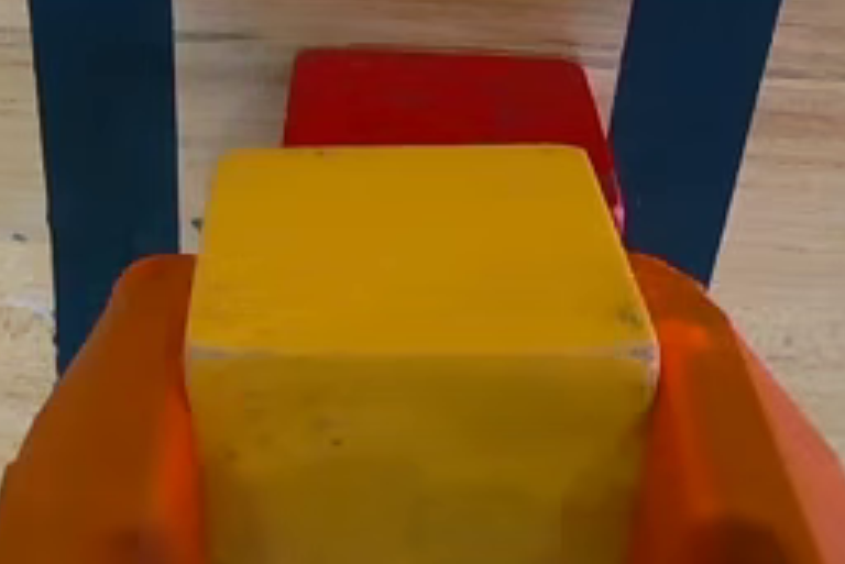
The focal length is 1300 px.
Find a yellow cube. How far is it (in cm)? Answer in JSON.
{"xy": [417, 344], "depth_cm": 11.6}
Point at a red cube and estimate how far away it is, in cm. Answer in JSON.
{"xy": [443, 100], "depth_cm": 17.0}
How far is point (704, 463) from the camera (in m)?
0.11
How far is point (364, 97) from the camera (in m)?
0.17
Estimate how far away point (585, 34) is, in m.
0.18
